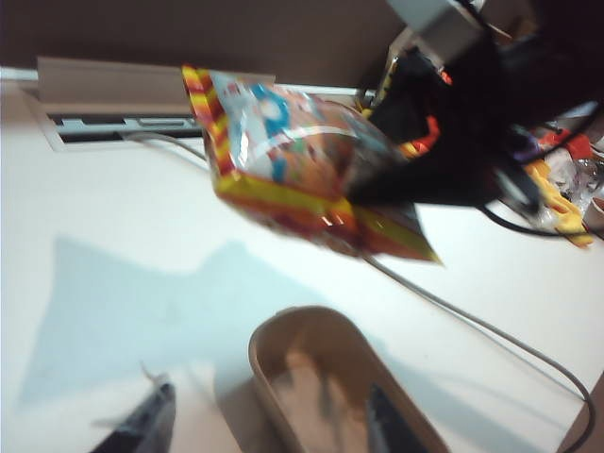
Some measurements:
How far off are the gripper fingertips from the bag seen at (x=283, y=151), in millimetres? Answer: 145 millimetres
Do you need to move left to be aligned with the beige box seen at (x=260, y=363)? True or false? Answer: true
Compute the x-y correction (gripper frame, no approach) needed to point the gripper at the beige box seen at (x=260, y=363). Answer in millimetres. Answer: 33 millimetres left, 185 millimetres down
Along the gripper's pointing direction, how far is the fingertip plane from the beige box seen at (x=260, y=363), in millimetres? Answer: 185 millimetres
